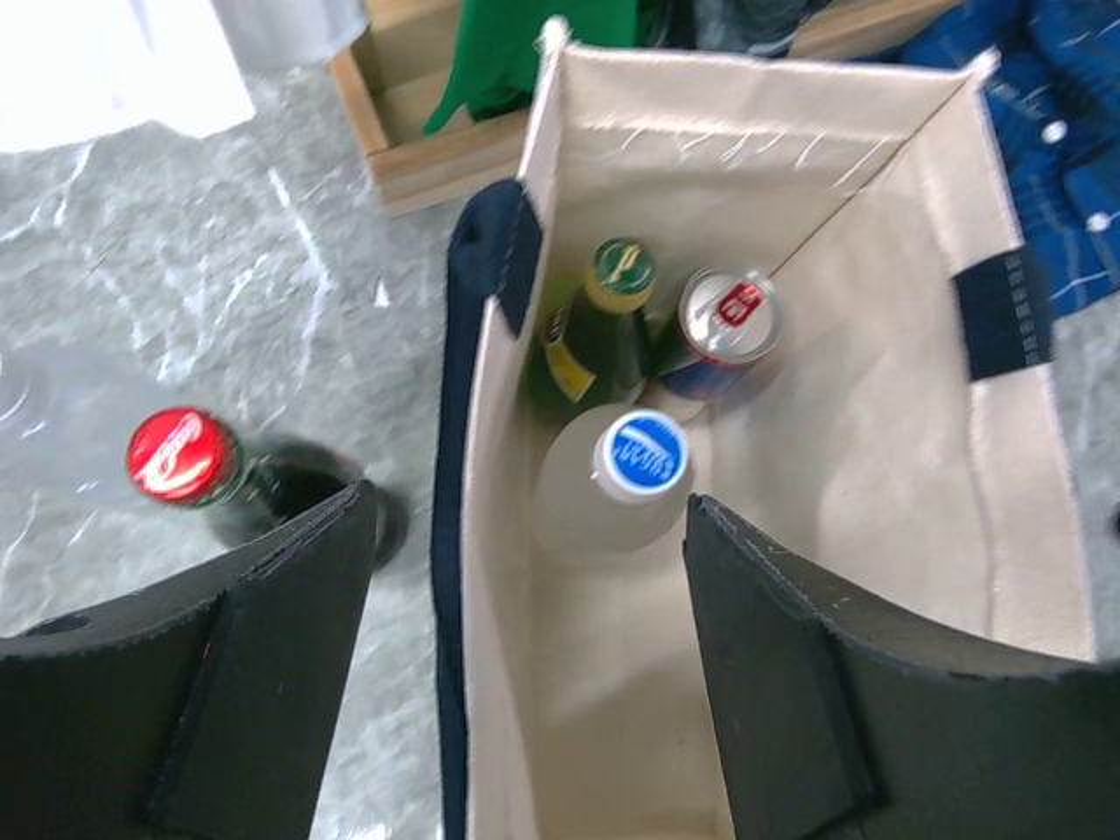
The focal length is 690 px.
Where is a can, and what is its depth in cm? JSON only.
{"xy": [725, 328], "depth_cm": 32.9}
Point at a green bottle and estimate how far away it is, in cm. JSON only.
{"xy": [588, 359], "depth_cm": 32.7}
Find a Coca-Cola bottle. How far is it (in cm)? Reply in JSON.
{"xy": [251, 482], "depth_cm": 21.5}
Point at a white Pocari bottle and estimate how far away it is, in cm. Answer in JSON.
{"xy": [616, 471], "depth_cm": 23.0}
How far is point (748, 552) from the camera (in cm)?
10.7
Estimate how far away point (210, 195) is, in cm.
46.7
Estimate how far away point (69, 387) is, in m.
0.257
